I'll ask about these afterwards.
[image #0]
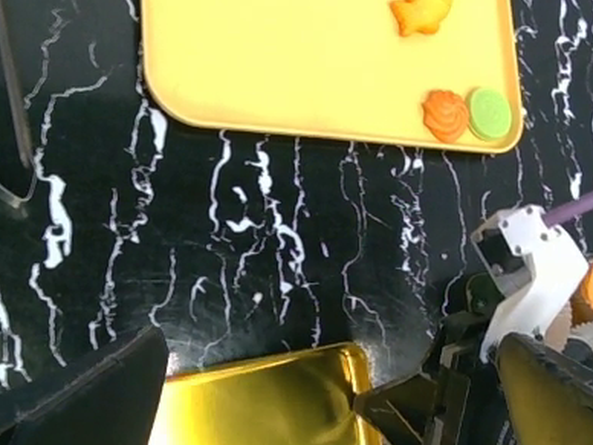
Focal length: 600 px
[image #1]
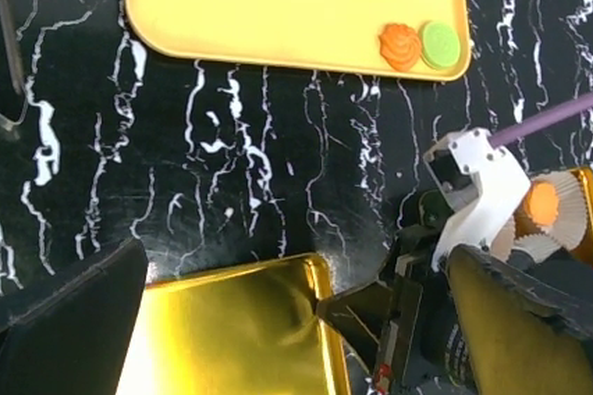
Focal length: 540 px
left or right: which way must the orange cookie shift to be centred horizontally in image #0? left
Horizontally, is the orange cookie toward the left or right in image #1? right
